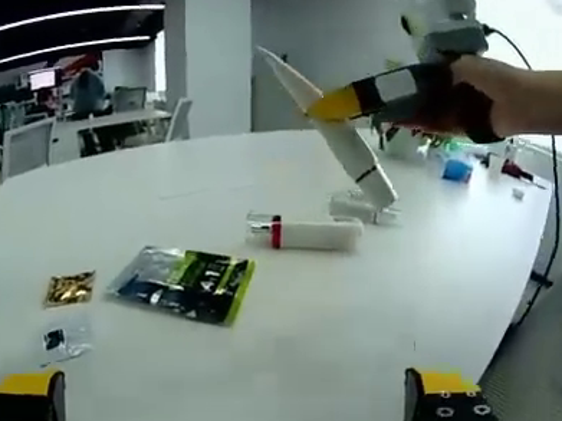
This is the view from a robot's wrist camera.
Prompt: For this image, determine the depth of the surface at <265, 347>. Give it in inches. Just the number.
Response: 10.3

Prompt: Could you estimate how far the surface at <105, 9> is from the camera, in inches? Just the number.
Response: 140.2

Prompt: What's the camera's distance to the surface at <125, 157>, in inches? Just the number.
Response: 35.9

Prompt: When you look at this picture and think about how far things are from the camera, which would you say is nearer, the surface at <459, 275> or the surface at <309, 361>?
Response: surface at <309, 361>

